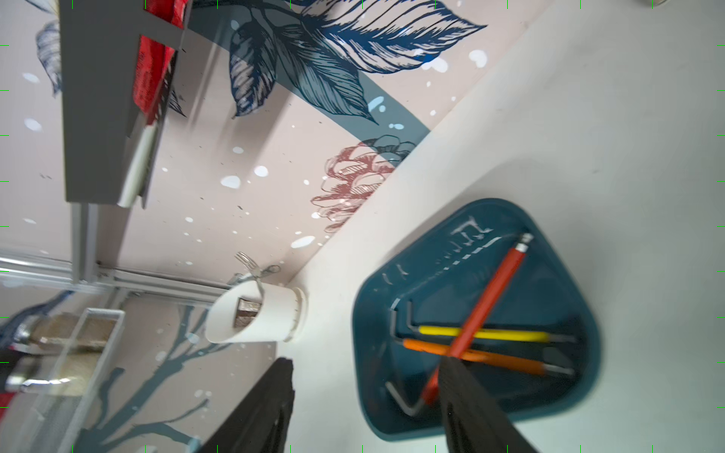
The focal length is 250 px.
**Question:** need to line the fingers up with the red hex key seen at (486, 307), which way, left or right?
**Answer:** right

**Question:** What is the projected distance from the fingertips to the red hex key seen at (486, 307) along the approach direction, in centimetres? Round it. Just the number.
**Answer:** 13

